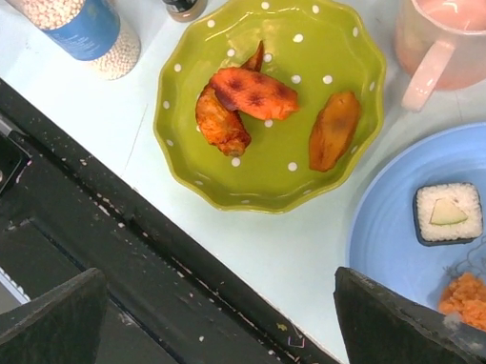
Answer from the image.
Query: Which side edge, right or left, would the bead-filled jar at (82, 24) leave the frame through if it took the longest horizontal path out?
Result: Right.
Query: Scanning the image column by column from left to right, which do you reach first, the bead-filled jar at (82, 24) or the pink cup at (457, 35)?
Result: The bead-filled jar.
